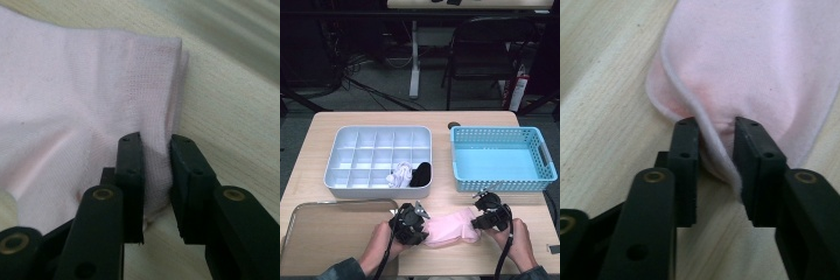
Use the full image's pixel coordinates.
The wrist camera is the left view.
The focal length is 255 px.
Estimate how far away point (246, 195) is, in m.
0.069
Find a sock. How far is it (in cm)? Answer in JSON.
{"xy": [30, 117], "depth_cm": 10.0}
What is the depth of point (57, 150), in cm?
9.8
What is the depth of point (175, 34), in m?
0.115
